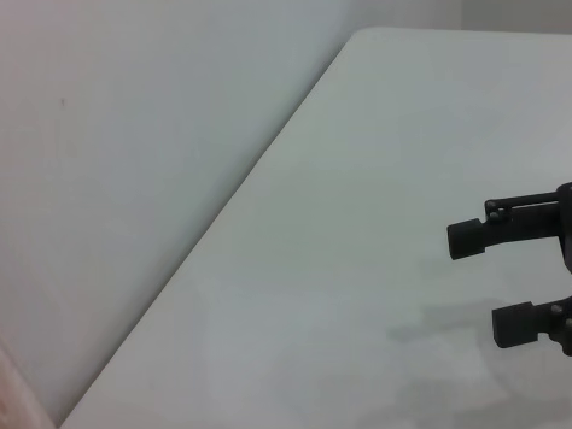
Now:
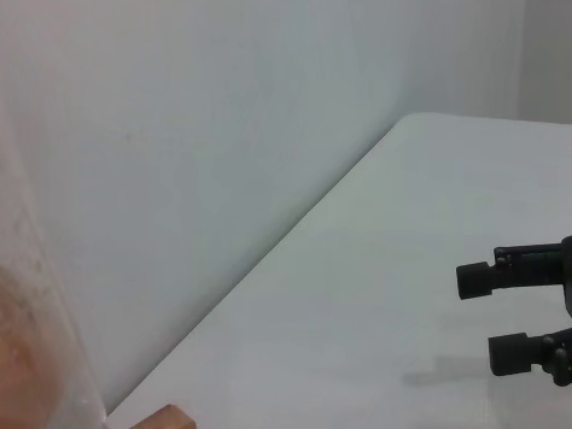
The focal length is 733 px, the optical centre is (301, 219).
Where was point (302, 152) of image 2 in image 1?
[256, 87]
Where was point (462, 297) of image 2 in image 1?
[454, 257]
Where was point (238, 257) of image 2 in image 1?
[198, 210]
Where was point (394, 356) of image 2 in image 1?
[376, 310]
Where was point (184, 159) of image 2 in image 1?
[131, 115]
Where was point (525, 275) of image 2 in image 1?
[519, 229]
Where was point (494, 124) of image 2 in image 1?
[452, 37]
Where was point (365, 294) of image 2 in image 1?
[338, 242]
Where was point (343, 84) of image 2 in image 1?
[293, 7]
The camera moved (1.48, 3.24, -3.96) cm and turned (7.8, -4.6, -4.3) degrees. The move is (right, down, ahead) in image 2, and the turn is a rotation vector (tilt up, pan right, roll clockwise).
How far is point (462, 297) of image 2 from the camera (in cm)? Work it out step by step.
In image 1: (454, 257)
Lens distortion: small
Corrected for the turn = (454, 257) rotated by (-7.8, 4.6, 4.3) degrees = (513, 374)
Parallax in y = 374 - 297 = 77 px
Pixels from centre = 374 - 219 = 155 px
Depth = (focal length * move down - pixels from centre * move ahead) / parallax = (733 * 3.24 - 155 * (-3.96)) / 77 = (2374.92 - (-613.8)) / 77 = 2988.72 / 77 = 38.8 cm
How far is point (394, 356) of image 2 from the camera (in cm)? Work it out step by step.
In image 1: (376, 310)
Lens distortion: small
Corrected for the turn = (376, 310) rotated by (-7.8, 4.6, 4.3) degrees = (428, 423)
Parallax in y = 423 - 356 = 67 px
Pixels from centre = 423 - 219 = 204 px
Depth = (focal length * move down - pixels from centre * move ahead) / parallax = (733 * 3.24 - 204 * (-3.96)) / 67 = (2374.92 - (-807.84)) / 67 = 3182.76 / 67 = 47.5 cm
